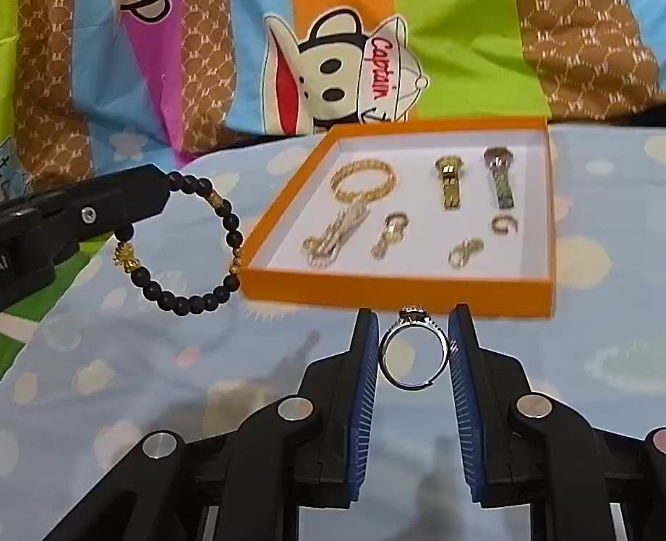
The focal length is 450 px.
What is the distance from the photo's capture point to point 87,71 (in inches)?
21.53

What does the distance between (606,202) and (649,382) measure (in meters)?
0.16

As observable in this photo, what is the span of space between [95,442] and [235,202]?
10.35 inches

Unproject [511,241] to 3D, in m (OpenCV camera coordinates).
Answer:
(0.121, -0.019, 0.287)

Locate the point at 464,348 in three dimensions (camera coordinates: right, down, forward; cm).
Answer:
(3.0, 1.9, 9.9)

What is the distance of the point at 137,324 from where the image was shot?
342 mm

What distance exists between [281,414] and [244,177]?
41.8 cm

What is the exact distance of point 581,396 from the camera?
7.52 inches

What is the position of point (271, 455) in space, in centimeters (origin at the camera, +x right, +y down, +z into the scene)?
(-1.1, 3.0, 6.9)

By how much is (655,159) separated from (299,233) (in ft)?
1.01

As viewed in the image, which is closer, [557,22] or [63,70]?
[557,22]

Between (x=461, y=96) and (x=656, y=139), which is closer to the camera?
(x=656, y=139)

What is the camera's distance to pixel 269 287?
0.30 m

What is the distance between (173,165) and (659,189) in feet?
2.16

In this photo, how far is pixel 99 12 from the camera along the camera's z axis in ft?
1.68

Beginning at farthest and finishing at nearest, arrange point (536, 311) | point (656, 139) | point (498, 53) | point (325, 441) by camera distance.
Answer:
1. point (498, 53)
2. point (656, 139)
3. point (536, 311)
4. point (325, 441)

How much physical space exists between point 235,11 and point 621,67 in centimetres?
50.7

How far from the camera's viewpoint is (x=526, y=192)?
0.32 m

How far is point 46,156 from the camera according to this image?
58.9 centimetres

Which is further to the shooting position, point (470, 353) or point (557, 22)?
point (557, 22)

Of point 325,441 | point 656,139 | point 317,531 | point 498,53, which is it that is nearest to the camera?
point 325,441

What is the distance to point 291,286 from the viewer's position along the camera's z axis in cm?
28.9

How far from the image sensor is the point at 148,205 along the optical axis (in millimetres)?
153
